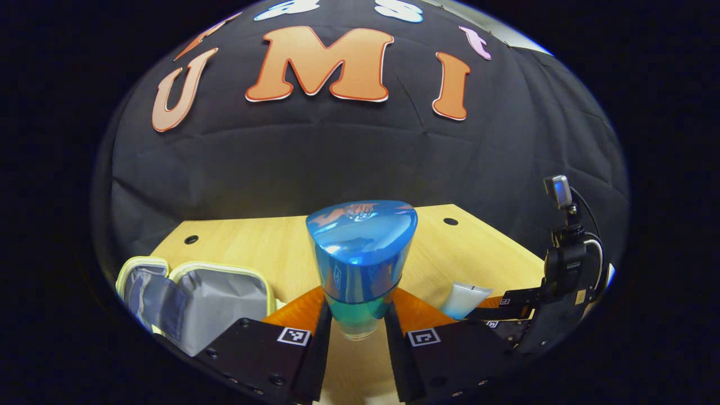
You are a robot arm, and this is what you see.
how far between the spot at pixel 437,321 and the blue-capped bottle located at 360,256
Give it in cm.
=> 7.3 cm
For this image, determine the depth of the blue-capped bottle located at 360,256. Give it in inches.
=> 2.5 in
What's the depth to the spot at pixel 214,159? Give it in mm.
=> 393 mm
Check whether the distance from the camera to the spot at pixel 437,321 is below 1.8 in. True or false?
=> false
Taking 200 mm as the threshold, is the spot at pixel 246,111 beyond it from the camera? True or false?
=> true
